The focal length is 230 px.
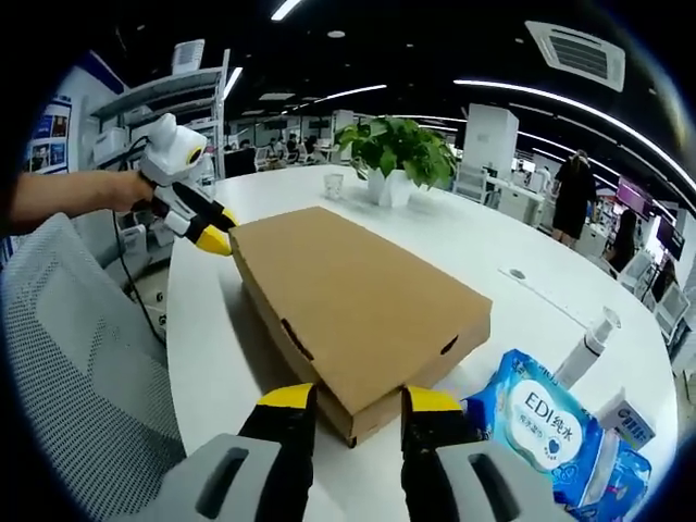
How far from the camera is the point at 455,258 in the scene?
0.445m

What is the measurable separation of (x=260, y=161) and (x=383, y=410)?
5.782 meters

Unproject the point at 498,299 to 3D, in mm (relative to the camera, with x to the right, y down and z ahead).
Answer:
(238, 34, 337)

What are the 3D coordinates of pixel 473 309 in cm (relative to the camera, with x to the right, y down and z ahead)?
(8.8, 2.3, 15.8)

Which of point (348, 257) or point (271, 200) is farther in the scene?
point (271, 200)

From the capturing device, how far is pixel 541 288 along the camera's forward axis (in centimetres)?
37.4

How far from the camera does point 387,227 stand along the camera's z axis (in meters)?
0.551

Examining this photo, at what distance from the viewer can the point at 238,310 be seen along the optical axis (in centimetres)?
27.8

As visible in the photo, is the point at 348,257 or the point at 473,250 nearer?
the point at 348,257

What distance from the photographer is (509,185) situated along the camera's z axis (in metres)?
2.480

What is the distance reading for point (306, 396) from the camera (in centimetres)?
9.0

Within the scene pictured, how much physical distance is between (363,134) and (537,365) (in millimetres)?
685

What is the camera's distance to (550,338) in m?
0.256

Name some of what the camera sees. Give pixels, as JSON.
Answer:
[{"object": "bare forearm", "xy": [65, 196]}]

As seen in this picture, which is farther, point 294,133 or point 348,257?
point 294,133

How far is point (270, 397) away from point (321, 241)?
177 millimetres

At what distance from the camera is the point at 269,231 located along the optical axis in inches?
10.15

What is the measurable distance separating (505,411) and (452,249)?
0.391 meters
